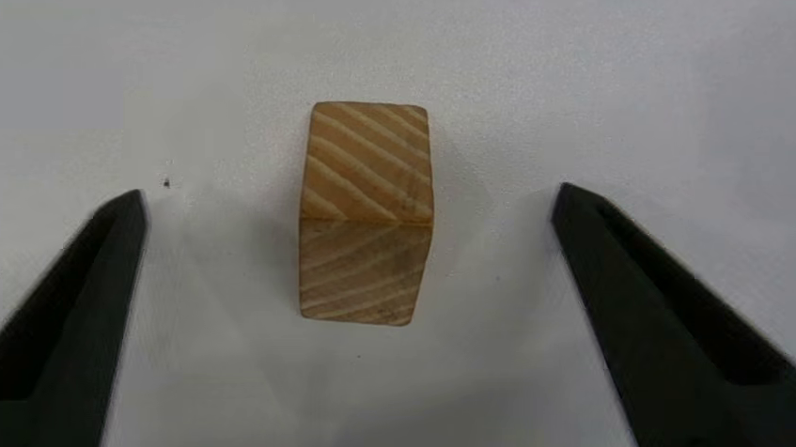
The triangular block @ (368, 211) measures 2.5cm across.
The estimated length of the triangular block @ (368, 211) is 4.7cm.
